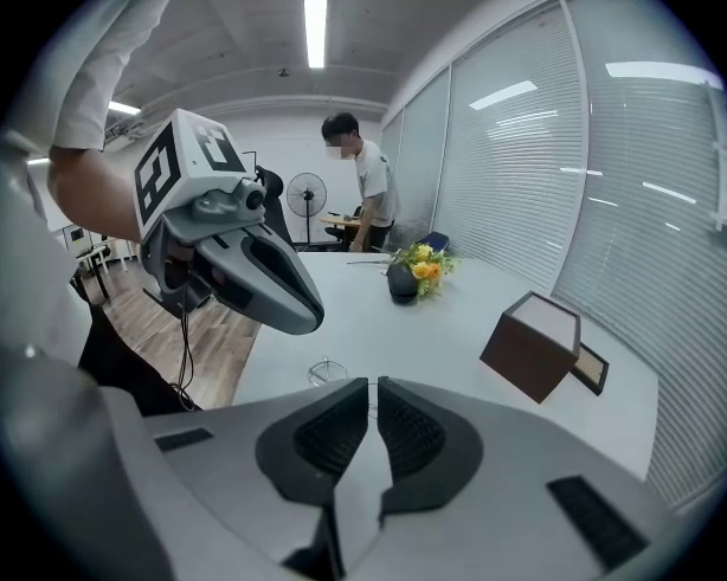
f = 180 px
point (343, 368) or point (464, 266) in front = Point (343, 368).
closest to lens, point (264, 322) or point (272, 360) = Point (264, 322).
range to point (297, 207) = 306 cm.
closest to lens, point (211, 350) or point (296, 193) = Point (211, 350).
